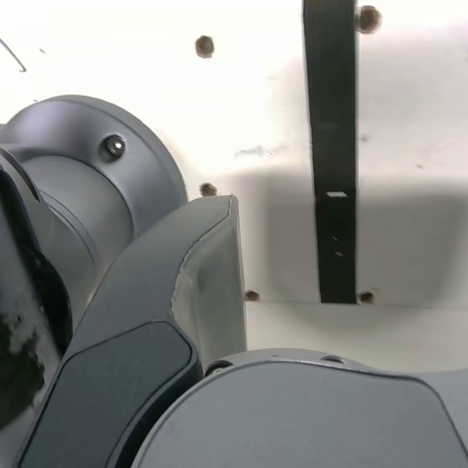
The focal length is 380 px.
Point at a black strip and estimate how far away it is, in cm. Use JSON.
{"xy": [328, 19], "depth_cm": 14.3}
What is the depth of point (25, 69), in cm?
17.9
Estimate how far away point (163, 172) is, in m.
0.182
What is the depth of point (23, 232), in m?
0.121
